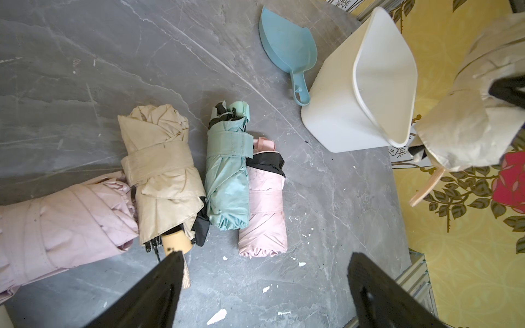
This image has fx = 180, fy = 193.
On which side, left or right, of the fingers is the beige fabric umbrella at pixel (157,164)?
Easy: left.
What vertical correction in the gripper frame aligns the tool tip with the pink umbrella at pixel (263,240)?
The gripper should go 11.5cm down.
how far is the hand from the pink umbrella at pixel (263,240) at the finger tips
16.0cm from the fingertips.
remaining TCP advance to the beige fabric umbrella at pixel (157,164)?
Close to 10.7cm.
